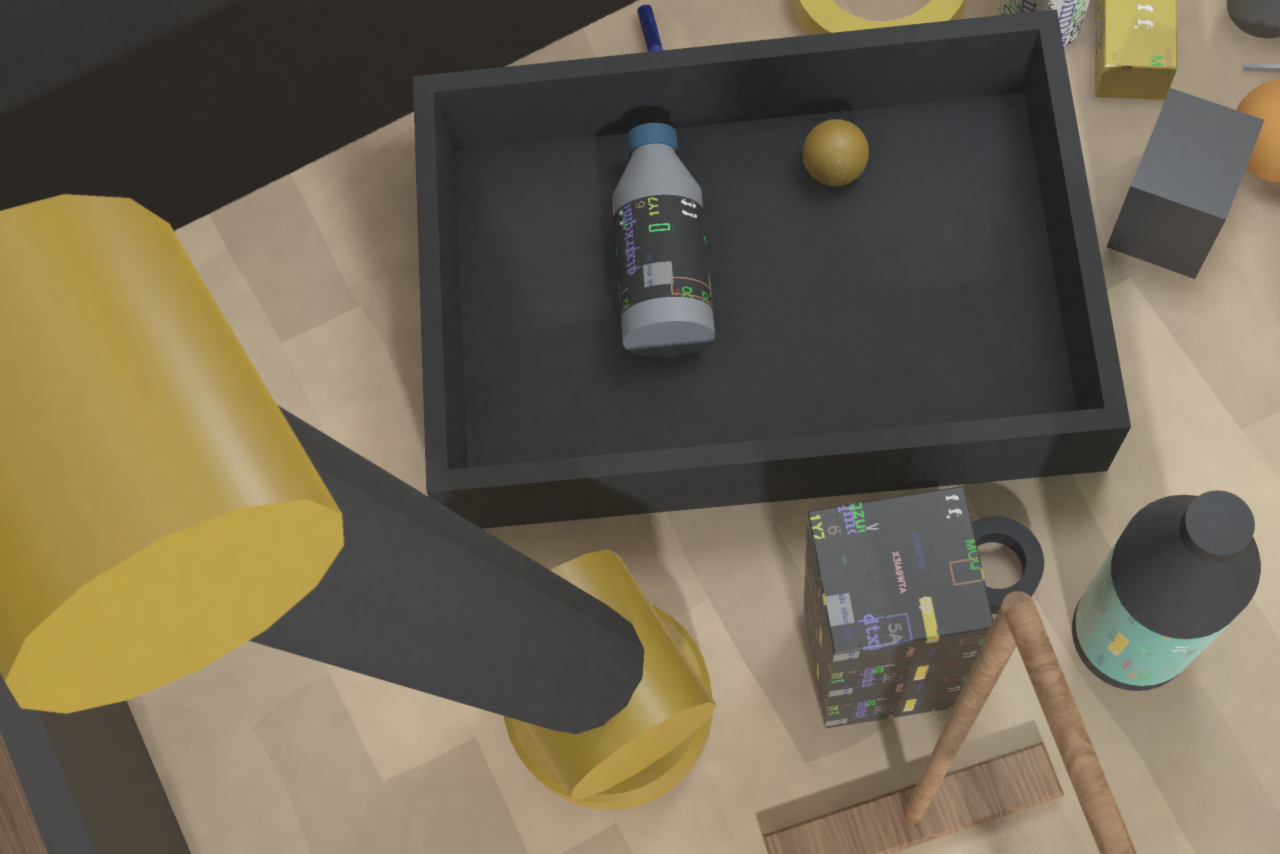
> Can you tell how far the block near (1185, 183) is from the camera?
about 0.99 m
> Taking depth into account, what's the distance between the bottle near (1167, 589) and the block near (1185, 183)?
about 0.27 m
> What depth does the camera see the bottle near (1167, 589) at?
about 0.83 m
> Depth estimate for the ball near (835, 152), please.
about 1.06 m
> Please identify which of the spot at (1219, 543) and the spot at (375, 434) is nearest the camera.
the spot at (1219, 543)
